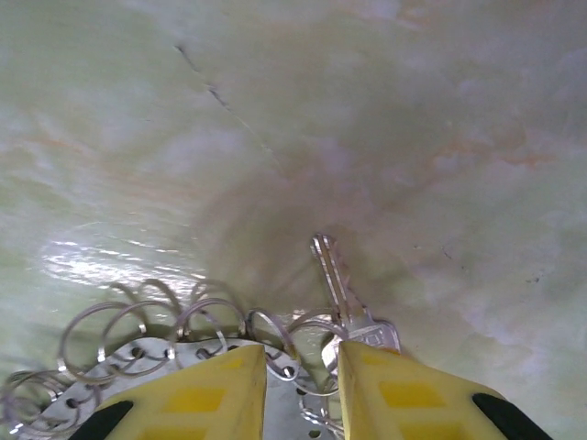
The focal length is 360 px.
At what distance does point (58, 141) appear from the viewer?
93 mm

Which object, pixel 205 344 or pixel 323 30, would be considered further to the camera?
pixel 205 344

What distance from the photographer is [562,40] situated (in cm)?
9.3

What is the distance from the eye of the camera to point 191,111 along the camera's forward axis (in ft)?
0.305

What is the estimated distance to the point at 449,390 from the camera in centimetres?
6.5

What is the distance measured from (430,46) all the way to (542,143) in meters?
0.043

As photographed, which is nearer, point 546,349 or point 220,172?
point 220,172

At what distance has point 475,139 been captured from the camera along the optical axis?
99mm

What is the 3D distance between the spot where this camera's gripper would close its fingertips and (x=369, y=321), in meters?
0.030

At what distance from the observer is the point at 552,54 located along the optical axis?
94 millimetres

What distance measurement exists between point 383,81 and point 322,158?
0.026 m

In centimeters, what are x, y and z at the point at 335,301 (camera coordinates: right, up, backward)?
(1.2, -2.5, -11.0)

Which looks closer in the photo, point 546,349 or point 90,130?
point 90,130

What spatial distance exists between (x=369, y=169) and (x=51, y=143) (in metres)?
0.085

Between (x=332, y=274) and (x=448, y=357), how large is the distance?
0.050m

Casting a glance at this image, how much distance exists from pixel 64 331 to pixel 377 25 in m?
0.125

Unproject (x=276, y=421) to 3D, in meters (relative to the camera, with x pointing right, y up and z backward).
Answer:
(-0.007, -0.069, -0.121)

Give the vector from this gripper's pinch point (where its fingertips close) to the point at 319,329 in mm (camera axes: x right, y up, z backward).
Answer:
(6, 2, -20)

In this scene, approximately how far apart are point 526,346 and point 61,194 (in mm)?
152

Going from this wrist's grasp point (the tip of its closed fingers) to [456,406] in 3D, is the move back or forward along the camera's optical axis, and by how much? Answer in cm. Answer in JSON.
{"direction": "back", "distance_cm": 3.2}

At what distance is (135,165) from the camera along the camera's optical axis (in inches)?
3.78

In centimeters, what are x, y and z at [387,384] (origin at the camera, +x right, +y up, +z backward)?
(1.8, -3.2, -7.0)

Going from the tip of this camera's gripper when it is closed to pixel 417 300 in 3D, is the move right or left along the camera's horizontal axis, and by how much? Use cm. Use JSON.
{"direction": "right", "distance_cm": 3.6}

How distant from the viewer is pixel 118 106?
0.301ft

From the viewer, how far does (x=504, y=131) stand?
9.9 cm
